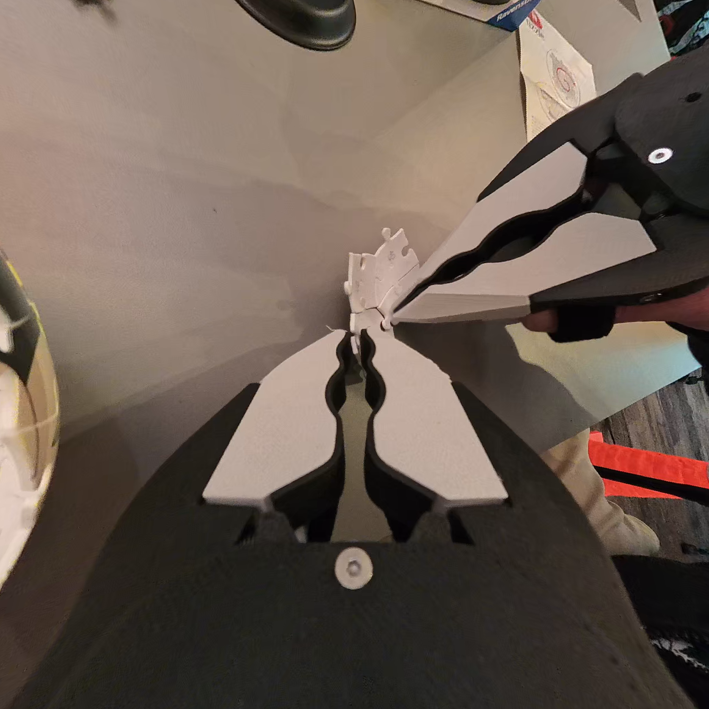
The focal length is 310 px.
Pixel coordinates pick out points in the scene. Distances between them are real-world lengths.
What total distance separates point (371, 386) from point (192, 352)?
76 millimetres

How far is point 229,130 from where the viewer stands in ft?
0.485

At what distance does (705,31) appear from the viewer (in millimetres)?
2454

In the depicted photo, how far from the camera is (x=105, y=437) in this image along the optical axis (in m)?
0.108

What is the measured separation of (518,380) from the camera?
21.6cm

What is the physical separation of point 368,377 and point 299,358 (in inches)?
0.97

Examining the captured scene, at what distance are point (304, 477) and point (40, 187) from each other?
0.464 feet

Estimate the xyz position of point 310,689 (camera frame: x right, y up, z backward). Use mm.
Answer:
(-5, -42, -38)

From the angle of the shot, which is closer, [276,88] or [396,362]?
[396,362]

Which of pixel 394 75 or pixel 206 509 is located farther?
pixel 394 75

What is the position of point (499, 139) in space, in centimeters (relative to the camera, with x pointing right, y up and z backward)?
(12.2, 18.0, -25.6)

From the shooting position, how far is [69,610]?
96mm

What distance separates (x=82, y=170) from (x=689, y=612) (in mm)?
355

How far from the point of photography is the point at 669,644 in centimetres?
14.8

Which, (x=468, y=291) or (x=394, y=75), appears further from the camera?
(x=394, y=75)

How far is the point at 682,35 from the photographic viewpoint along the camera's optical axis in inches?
92.93

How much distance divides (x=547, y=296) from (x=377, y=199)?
0.114m

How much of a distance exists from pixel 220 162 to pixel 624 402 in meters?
0.367

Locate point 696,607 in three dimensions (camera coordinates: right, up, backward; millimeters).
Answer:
(187, -138, -164)

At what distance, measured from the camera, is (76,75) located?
0.400 feet

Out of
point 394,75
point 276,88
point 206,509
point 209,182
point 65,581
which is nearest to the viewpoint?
point 206,509

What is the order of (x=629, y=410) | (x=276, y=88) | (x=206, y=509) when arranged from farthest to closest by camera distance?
(x=629, y=410), (x=276, y=88), (x=206, y=509)

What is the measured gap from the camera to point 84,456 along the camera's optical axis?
0.104m
